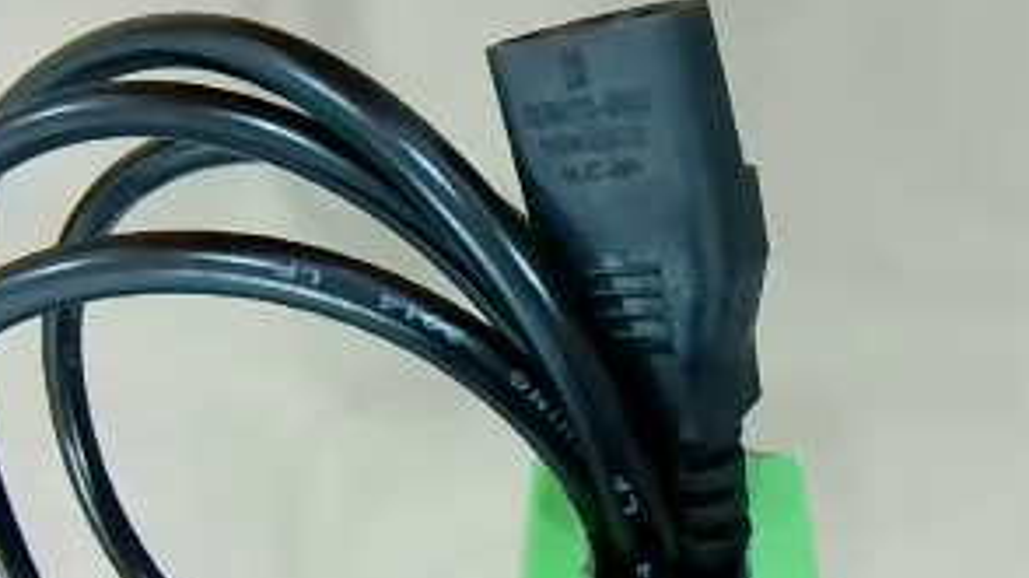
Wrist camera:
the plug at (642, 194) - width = 1.8 cm
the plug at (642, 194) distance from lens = 11.7 cm
